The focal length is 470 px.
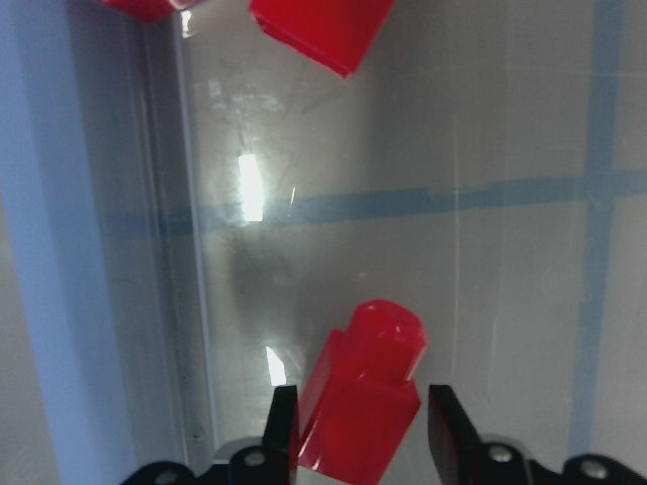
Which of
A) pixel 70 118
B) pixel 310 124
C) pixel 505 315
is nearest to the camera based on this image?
pixel 70 118

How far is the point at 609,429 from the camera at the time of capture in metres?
0.203

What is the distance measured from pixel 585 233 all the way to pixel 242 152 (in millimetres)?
133

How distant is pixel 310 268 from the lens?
0.180 m

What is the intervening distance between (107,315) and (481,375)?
0.483ft

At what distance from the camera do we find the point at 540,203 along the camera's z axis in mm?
176

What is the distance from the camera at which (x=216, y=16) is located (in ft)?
0.502

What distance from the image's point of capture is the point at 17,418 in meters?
0.194

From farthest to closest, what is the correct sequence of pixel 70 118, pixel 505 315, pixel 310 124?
pixel 505 315 > pixel 310 124 > pixel 70 118

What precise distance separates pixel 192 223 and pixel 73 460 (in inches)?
4.07

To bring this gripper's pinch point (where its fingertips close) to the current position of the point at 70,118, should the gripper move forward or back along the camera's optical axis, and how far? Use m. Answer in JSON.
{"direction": "back", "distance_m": 0.021}

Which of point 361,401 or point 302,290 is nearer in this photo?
point 361,401

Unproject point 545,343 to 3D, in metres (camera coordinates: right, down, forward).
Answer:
(0.090, 0.040, 0.191)

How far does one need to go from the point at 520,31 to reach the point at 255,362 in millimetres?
156

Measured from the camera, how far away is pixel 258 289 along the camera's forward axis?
7.14 inches

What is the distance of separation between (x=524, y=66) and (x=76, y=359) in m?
0.188

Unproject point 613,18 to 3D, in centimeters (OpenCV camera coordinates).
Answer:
(9.8, -7.7, 15.9)

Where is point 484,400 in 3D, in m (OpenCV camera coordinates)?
(0.067, 0.066, 0.198)

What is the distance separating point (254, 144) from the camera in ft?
0.546

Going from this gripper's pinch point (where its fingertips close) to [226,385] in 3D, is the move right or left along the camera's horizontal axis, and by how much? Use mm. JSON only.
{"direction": "left", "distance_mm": 53}

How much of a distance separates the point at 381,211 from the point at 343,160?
0.024 metres

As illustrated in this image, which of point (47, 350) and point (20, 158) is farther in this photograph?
point (47, 350)

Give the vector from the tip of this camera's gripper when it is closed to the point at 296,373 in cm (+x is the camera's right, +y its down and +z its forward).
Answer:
(-2.4, -0.5, 3.1)

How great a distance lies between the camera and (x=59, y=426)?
0.607 feet

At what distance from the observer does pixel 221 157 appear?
16.7cm

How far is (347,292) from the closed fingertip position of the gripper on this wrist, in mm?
45
